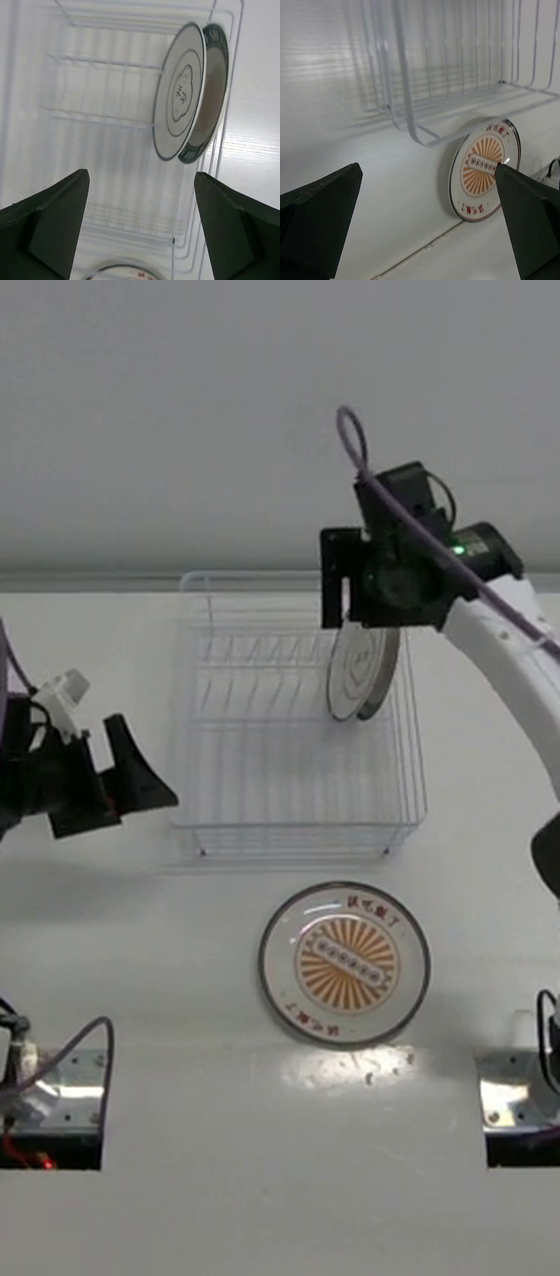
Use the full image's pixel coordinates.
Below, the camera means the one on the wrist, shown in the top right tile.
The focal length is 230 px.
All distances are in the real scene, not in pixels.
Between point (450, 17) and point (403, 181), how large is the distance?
24.2 centimetres

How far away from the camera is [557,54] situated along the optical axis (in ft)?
1.683

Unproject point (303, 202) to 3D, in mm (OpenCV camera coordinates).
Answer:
(-43, 23, 88)

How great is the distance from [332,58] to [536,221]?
24.0 centimetres

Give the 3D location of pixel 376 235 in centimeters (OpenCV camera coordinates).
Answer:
(-6.0, 13.2, 32.1)

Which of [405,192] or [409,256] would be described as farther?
[409,256]

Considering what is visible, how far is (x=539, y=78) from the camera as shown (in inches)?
19.10

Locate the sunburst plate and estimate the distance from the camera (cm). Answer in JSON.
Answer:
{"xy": [485, 169], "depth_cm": 42.9}

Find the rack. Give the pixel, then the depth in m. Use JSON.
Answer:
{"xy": [409, 119], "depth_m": 0.312}

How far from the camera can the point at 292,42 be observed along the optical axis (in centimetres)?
22.2

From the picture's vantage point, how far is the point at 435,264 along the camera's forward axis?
0.399 metres

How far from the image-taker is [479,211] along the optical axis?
1.421 ft

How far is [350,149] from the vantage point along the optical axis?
275mm

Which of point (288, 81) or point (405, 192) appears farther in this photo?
point (405, 192)

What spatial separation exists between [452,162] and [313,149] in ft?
0.647

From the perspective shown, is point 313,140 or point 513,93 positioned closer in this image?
point 313,140

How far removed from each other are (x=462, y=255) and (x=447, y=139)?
9.62 inches

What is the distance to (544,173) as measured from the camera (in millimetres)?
574

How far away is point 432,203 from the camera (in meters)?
0.370
